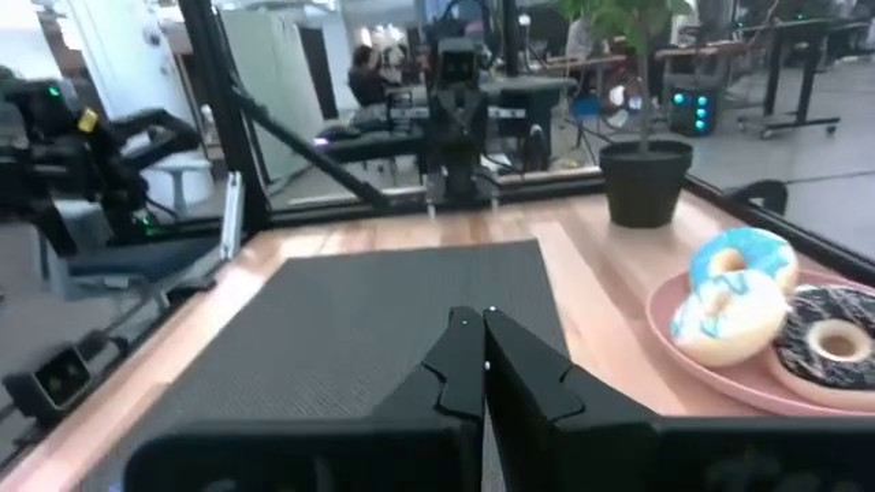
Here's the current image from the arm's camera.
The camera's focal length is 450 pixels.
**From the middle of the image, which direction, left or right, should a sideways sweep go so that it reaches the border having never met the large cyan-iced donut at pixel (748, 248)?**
Left

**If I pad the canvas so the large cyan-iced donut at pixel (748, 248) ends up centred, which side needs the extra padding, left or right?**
Right

